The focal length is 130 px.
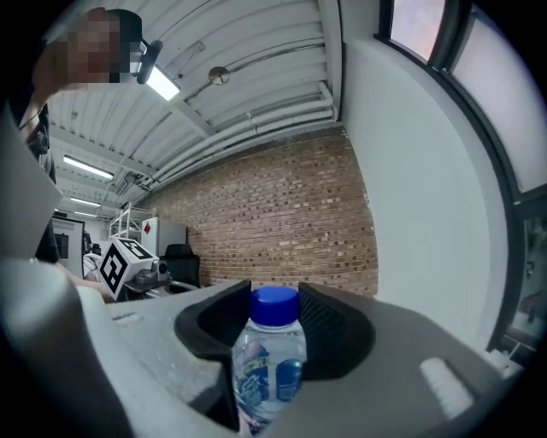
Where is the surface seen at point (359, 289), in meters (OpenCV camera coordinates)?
(0.881, 0.767, 1.125)

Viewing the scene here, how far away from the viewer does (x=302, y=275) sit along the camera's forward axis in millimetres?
1322

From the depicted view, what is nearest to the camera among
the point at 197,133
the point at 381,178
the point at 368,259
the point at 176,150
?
the point at 381,178

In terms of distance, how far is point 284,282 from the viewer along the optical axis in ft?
4.473

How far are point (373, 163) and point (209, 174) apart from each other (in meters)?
2.258

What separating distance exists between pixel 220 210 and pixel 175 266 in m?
0.929

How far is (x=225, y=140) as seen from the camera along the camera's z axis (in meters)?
1.589

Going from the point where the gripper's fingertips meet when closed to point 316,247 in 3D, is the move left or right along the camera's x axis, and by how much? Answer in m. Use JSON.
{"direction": "right", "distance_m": 0.439}

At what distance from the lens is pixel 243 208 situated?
1656 millimetres

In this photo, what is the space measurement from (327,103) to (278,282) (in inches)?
82.36

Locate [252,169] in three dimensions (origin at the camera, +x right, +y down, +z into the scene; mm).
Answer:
(-333, -665, 1712)

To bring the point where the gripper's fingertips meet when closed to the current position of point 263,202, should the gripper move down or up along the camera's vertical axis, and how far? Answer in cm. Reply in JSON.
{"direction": "up", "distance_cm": 24.3}

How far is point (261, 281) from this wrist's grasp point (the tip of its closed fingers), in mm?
1514

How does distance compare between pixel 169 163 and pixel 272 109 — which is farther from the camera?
pixel 169 163

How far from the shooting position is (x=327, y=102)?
1.068 m

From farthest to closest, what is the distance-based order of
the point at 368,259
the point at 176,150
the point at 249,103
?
the point at 176,150 > the point at 249,103 > the point at 368,259

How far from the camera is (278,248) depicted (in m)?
1.445

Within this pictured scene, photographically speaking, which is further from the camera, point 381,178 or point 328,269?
point 328,269

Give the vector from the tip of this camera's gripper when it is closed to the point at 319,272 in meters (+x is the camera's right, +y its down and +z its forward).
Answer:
(0.464, 0.536, 1.174)

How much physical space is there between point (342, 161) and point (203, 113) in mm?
1990

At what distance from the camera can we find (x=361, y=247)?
3.914 feet

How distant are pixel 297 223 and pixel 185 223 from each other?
6.212 feet

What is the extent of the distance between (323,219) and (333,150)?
882mm

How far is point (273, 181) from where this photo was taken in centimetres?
158.7

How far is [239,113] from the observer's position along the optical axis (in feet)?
4.975

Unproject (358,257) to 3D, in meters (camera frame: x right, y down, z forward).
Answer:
(0.862, 0.425, 1.188)
